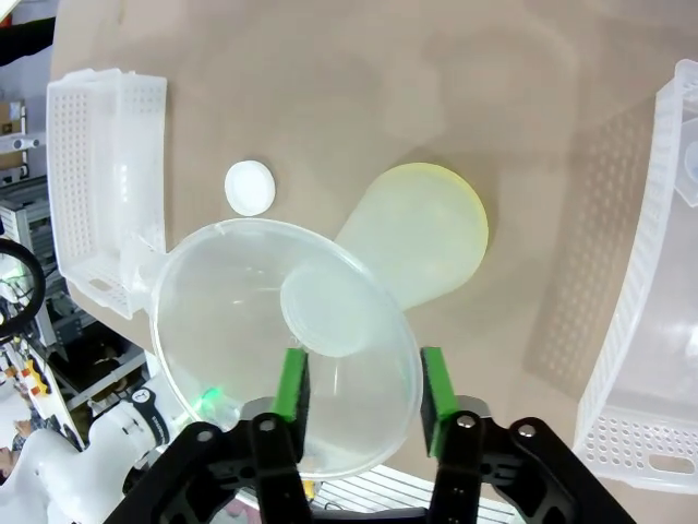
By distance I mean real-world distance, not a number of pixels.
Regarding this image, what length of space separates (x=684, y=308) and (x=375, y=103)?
304 mm

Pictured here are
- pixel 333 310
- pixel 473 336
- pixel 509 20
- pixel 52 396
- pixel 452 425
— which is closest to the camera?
pixel 452 425

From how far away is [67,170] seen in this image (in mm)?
451

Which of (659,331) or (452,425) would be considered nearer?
(452,425)

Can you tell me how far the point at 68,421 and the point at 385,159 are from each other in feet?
6.295

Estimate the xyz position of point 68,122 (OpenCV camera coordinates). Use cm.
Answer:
(-39.9, -20.4, 42.5)

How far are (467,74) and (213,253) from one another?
0.759 feet

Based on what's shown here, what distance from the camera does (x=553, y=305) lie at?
0.285 meters

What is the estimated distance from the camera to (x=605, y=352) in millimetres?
253

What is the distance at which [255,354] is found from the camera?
0.163 m

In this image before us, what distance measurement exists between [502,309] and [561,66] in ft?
0.643

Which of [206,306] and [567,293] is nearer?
[206,306]

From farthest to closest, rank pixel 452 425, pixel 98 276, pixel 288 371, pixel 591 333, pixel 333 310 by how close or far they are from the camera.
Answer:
pixel 98 276 → pixel 591 333 → pixel 333 310 → pixel 288 371 → pixel 452 425

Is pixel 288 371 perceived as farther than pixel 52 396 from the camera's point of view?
No

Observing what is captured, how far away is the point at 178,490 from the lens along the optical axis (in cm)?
7.9

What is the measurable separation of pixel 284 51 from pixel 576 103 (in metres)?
0.246

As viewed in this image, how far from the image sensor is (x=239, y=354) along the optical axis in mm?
158

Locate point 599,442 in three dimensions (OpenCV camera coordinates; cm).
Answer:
(20.1, 14.2, 25.3)

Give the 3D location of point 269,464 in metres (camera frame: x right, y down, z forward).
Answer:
(-0.019, 0.046, 0.082)

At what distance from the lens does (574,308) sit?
27.8 centimetres

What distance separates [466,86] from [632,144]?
13.1 centimetres

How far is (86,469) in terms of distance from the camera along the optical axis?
48.5cm

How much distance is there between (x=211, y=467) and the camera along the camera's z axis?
90 mm
